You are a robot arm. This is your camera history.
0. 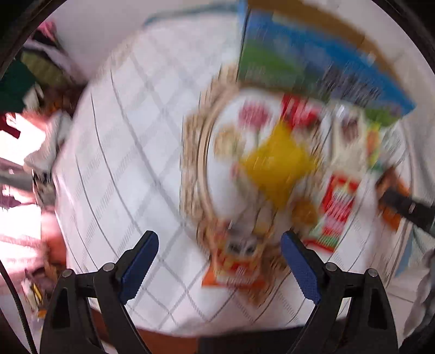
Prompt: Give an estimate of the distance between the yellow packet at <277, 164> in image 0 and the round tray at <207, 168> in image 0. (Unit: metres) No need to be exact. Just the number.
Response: 0.09

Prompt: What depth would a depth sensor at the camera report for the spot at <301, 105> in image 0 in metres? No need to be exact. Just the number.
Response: 0.21

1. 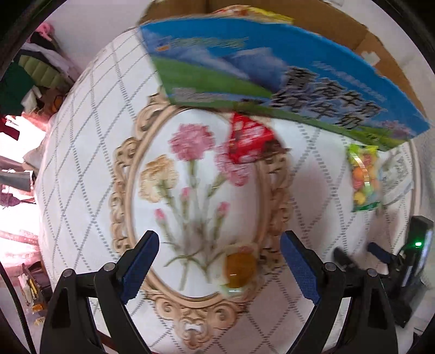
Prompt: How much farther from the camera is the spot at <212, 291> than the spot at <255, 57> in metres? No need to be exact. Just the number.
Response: 0.06

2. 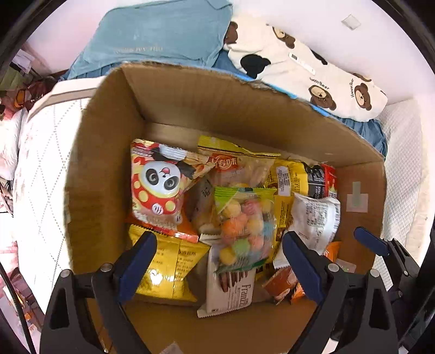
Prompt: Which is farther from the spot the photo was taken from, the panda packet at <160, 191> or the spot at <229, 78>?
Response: panda packet at <160, 191>

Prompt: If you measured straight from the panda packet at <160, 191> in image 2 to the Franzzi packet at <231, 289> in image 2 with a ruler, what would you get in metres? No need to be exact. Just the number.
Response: 0.13

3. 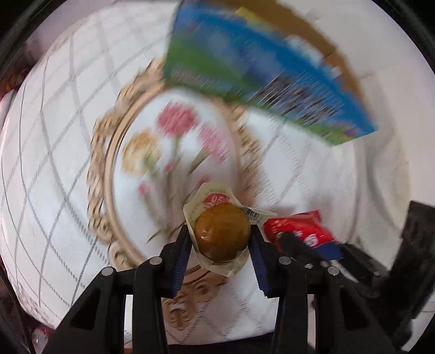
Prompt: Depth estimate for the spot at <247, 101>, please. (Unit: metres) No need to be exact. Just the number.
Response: 0.19

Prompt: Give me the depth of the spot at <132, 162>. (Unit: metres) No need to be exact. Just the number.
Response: 0.17

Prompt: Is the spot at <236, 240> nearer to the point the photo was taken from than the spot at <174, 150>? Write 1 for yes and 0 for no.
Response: 1

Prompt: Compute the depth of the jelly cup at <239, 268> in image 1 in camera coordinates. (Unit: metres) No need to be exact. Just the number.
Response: 0.16

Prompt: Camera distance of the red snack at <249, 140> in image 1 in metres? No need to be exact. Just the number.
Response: 0.17

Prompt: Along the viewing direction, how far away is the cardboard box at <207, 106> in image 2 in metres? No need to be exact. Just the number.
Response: 0.13

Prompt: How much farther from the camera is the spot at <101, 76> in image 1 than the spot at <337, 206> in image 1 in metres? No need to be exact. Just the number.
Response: 0.07

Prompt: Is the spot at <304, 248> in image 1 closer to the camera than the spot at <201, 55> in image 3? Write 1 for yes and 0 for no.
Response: 1

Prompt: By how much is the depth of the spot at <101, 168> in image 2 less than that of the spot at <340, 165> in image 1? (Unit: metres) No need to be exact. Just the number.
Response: 0.04

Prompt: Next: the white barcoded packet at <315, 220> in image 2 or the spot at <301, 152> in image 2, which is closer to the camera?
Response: white barcoded packet at <315, 220> in image 2

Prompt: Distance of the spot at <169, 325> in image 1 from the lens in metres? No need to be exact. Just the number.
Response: 0.16

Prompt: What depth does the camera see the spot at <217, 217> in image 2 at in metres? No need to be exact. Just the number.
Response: 0.15

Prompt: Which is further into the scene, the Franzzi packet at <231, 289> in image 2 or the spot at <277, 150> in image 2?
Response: spot at <277, 150> in image 2

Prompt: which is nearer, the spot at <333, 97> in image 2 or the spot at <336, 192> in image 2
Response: spot at <336, 192> in image 2

